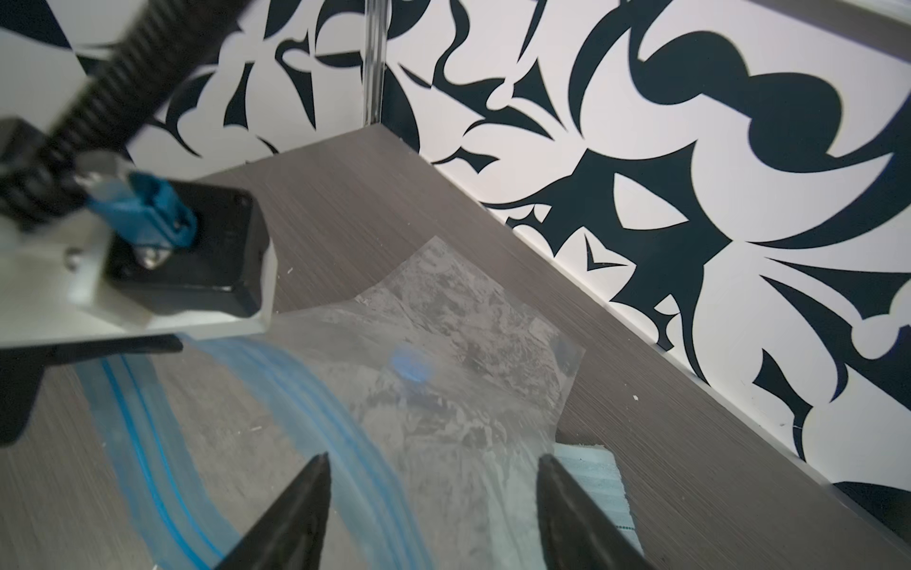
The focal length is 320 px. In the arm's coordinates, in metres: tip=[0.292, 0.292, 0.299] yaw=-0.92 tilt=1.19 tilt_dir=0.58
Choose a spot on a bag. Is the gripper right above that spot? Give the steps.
Bag: at (444, 321)
Where the gripper would land: (390, 549)
Error right in the picture ≈ 0.050 m
Error up in the picture ≈ 0.247 m
Picture right, in the arm's axes = (cos(yaw), sin(yaw)) = (cos(-0.92), sin(-0.92)) = (0.606, -0.796)
Picture up, in the arm's axes = (-sin(yaw), cos(yaw)) = (0.796, 0.606)
Move = error right × picture right + error up × picture up = 0.050 × (0.606, -0.796) + 0.247 × (0.796, 0.606) = (0.227, 0.110) m
Goal = tip + move = (0.292, 0.292) + (0.227, 0.110) = (0.519, 0.402) m
Distance to move = √(0.227² + 0.110²) = 0.252 m
Lined up (within 0.02 m)? 0.252 ≥ 0.02, so no
